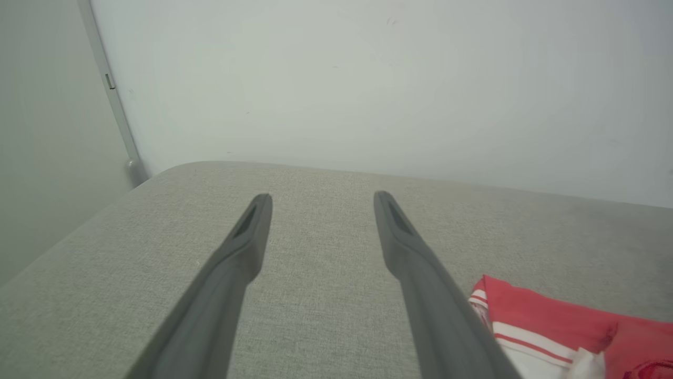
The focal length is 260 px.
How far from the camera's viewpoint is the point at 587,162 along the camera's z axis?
23.31 inches

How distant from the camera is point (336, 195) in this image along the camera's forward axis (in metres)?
0.39

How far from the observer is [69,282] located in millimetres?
236

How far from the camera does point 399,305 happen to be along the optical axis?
0.752ft

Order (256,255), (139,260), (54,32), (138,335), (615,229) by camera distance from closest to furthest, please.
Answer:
1. (256,255)
2. (138,335)
3. (139,260)
4. (615,229)
5. (54,32)

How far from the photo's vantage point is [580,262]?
0.28m

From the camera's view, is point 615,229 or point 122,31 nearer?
point 615,229

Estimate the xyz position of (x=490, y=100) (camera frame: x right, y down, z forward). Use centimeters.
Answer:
(33.6, -17.1, 55.3)

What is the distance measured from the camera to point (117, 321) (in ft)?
0.67

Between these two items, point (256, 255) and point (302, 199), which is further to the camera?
point (302, 199)

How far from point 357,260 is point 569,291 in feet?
0.71

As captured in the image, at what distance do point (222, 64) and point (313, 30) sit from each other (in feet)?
0.73

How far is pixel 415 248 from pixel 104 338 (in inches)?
10.28

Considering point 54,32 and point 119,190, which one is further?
point 119,190

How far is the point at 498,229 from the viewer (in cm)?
33.3

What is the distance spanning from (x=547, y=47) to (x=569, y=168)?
0.976 ft

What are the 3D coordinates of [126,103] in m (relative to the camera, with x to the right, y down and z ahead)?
(-0.552, -0.200, 0.660)

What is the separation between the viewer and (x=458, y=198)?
0.41m

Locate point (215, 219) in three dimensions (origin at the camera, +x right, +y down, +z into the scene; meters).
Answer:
(-0.154, 0.051, 0.326)

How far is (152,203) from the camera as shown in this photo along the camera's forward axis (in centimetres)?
35.7

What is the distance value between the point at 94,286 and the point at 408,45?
1.988 feet

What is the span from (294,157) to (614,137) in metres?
0.76

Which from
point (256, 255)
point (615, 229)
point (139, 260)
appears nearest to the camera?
point (256, 255)
